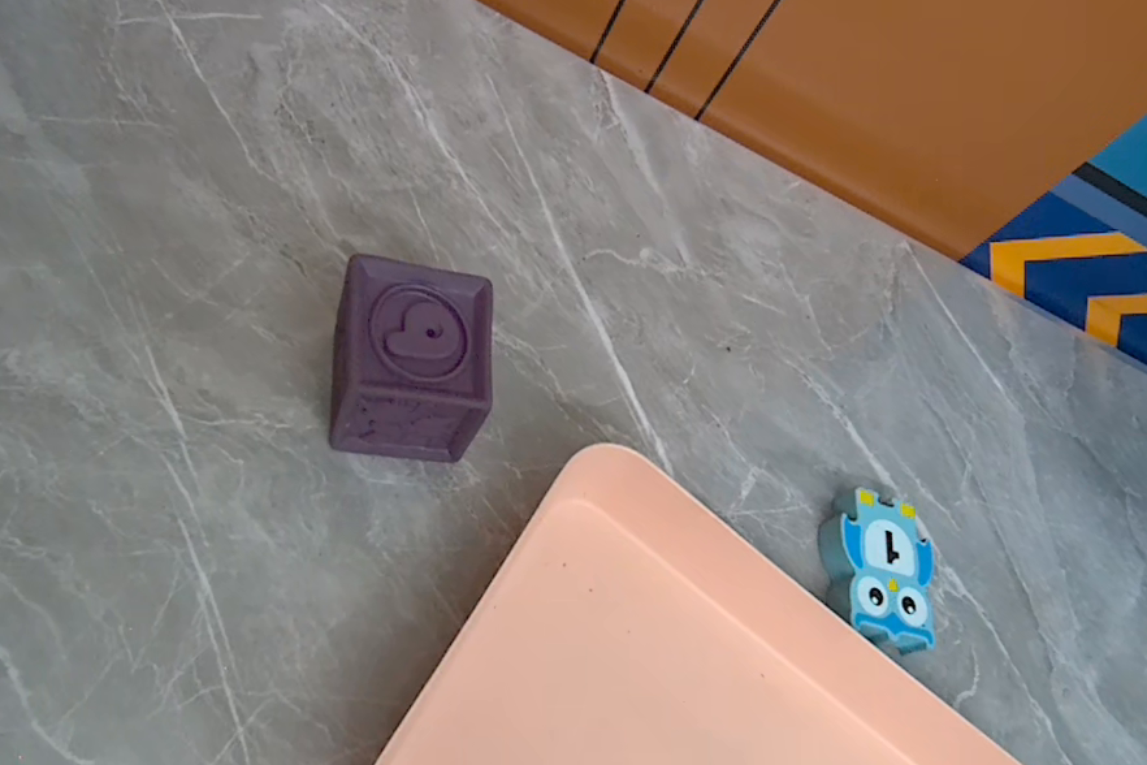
If the hand sits mid-frame, which side of it, left or right, has less room to spare because of the small blue cartoon toy at (878, 550)?
=> right
Suppose a straight sweep across the picture passes the purple cube at (410, 398) and then the small blue cartoon toy at (878, 550). Does it end on the left or right side?
=> right
